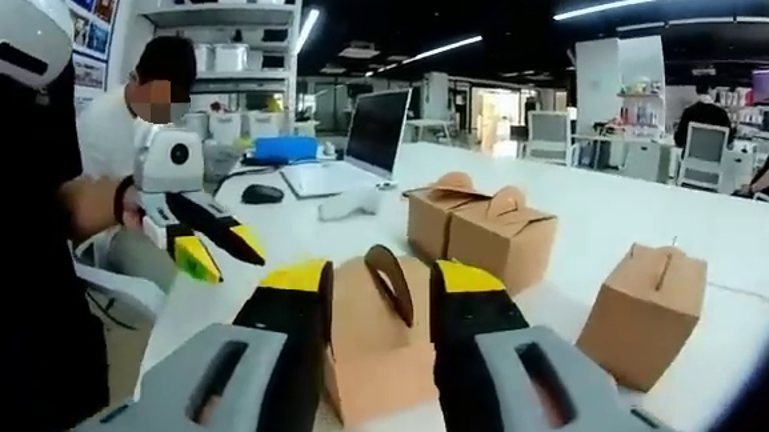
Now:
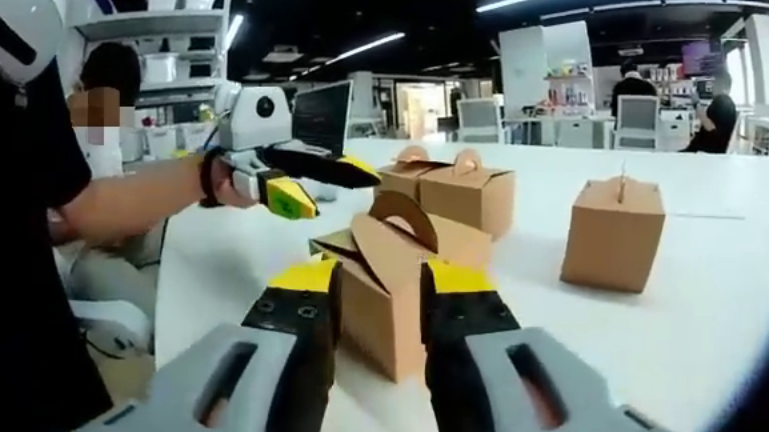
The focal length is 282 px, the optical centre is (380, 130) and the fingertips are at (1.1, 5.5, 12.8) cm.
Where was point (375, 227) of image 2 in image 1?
[362, 282]
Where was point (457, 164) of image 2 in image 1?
[495, 203]
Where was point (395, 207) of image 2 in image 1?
[383, 264]
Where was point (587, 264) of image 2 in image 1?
[602, 351]
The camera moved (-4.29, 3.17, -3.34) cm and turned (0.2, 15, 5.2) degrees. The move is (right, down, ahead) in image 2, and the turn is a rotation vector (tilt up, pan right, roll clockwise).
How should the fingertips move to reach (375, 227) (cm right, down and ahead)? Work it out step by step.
In image 1: (362, 282)
Lens distortion: large, but it mostly cancels out here
With the camera's turn undone = (362, 282) rotated by (-0.2, -15, -5.2) degrees = (300, 295)
Parallax in x = 300 − 375 = -75 px
Pixels from centre = 300 − 380 = -80 px
Depth = (focal length × move right − pixels from centre × move ahead) / parallax = (282 × (-4.29) − (-80) × (-3.34)) / (-75) = (-1209.78 − 267.2) / (-75) = -1476.98 / (-75) = 19.7 cm
Right of the camera ≈ -0.4 cm
Down from the camera ≈ 7.0 cm
From the fingertips = (right, down, depth) − fingertips = (-0.4, 7.0, 19.7) − (1.1, 5.5, 12.8) = (-1.5, 1.5, 6.9) cm
Between the fingers? no
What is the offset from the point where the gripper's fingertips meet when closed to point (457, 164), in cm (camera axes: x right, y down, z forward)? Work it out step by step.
In image 1: (495, 203)
Lens distortion: too large to triangulate
Depth by eye ≈ 34.4 cm
Right of the camera ≈ 9.7 cm
Down from the camera ≈ 4.2 cm
From the fingertips = (right, down, depth) − fingertips = (9.7, 4.2, 34.4) − (1.1, 5.5, 12.8) = (8.6, -1.3, 21.6) cm
Between the fingers? no
